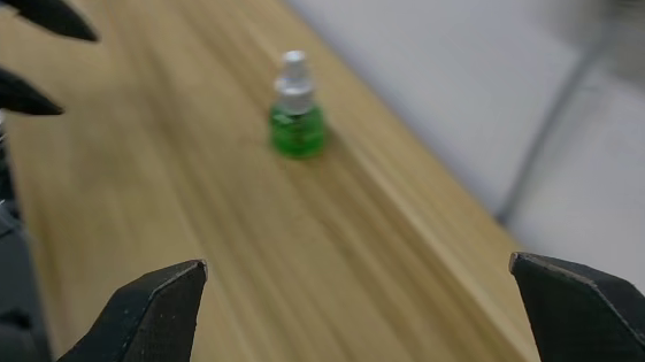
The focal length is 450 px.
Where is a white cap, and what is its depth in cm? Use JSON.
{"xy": [293, 84], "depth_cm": 31.7}
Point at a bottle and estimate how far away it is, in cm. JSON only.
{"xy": [296, 116], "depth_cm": 33.1}
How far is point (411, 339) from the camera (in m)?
0.275
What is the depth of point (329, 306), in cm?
28.6
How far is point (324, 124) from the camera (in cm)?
38.3
